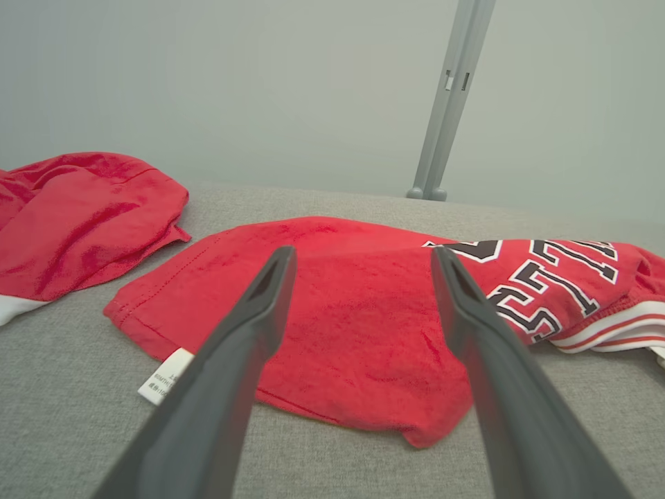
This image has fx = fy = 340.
Next, the distance between the spot at pixel (321, 124) and the spot at pixel (438, 398). [cm] Leave out the unit.
60.4
Which is farther away in this picture, the spot at pixel (157, 263) or the spot at pixel (530, 32)?
spot at pixel (530, 32)
In this photo, does the spot at pixel (438, 398) lie less than 40 centimeters from the point the shot was taken from? Return a boolean.
True
What is the Euclidean distance between the spot at pixel (15, 151) and the spot at pixel (329, 345) in cm? Leave out the unit.
76.4
What's the distance from my viewpoint to the spot at pixel (15, 151) in cm? Leave out the unit.
63.2
How far into the scene is the spot at pixel (321, 124), counting from the camera in cm? Leave out the unit.
68.3
